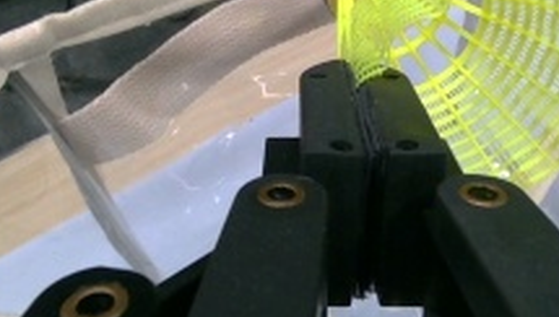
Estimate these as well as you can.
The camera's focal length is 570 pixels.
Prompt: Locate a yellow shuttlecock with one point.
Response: (490, 53)

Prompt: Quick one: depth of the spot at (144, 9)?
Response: Approx. 15.5 centimeters.

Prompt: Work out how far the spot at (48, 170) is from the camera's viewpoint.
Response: Approx. 40.8 centimeters.

